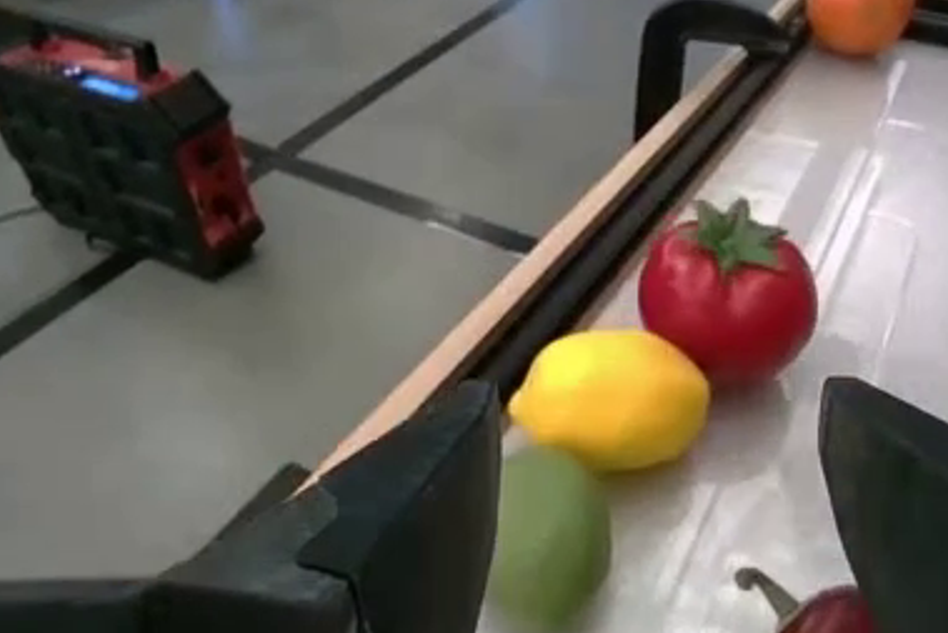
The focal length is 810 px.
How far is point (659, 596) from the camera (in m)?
0.268
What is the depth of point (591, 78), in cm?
237.5
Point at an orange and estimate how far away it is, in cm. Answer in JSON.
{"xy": [856, 3], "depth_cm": 54.6}
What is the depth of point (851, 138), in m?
0.497
